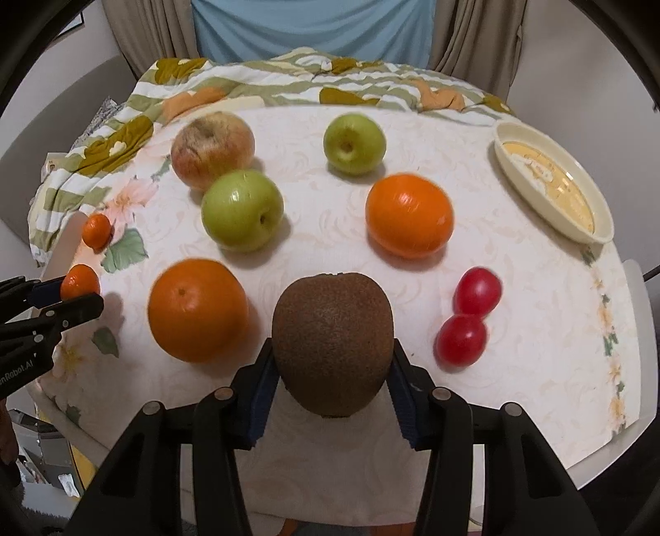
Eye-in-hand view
The kiwi is approximately 4.6 cm in width.
